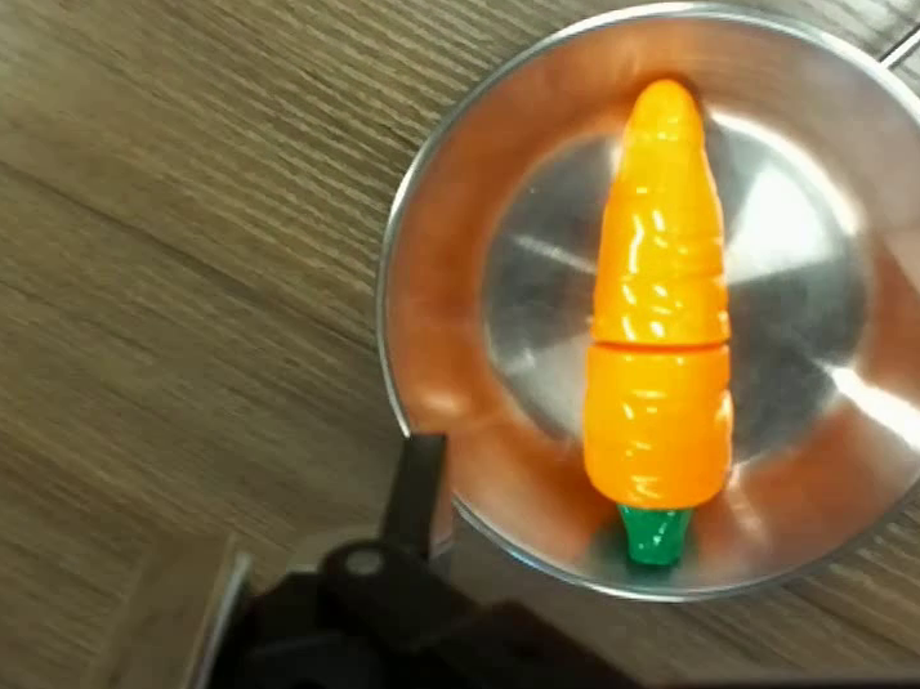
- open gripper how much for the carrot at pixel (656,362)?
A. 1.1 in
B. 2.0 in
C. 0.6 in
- A
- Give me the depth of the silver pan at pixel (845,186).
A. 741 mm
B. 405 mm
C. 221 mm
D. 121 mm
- C
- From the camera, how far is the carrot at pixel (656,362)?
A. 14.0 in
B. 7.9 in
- B
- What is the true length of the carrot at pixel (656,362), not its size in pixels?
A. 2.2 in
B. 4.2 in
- B
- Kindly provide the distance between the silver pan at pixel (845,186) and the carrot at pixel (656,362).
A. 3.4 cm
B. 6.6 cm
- B
